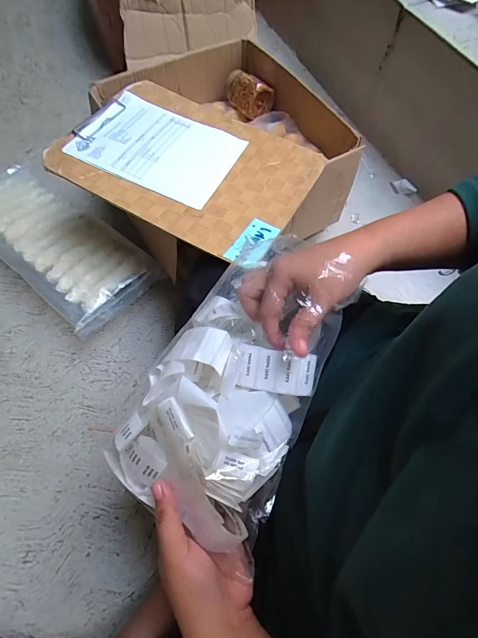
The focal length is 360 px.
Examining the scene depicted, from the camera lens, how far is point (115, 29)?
77.8cm

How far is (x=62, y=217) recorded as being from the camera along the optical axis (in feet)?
2.018

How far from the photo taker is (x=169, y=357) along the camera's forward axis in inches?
13.01

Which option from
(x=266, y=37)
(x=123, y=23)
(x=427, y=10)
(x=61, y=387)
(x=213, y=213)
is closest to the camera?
(x=213, y=213)

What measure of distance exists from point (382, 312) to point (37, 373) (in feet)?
1.688

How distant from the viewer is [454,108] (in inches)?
25.53

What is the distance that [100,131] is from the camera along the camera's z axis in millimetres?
508

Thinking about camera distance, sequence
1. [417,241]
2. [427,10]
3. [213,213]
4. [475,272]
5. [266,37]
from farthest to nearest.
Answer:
[266,37]
[427,10]
[213,213]
[417,241]
[475,272]

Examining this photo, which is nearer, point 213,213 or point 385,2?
point 213,213

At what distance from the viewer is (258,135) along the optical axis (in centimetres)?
52.4

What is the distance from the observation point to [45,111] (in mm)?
853

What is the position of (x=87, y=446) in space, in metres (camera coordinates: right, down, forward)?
(-0.221, 0.185, 0.518)

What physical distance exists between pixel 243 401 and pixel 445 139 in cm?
72.7

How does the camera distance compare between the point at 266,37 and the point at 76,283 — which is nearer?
the point at 76,283

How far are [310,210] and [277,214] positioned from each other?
0.460ft

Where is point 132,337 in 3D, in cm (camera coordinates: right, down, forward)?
(-17.7, 3.1, 59.4)

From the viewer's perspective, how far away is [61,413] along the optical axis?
21.11 inches

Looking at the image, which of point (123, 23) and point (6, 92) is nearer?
point (123, 23)

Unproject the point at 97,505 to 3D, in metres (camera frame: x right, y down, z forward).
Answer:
(-0.193, 0.255, 0.487)

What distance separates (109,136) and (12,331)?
0.349m

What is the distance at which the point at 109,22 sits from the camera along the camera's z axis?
2.619 feet

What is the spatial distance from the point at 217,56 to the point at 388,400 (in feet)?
2.246

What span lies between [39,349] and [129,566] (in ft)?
1.140
